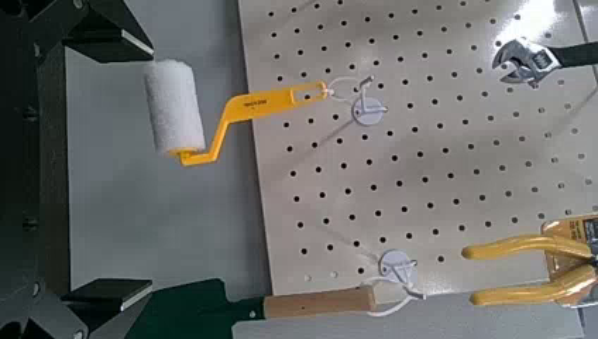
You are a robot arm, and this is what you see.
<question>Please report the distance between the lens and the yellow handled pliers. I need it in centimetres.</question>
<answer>24.0</answer>
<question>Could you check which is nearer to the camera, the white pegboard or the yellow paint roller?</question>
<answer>yellow paint roller</answer>
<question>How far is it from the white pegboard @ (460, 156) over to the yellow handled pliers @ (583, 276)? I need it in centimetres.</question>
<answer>14.8</answer>
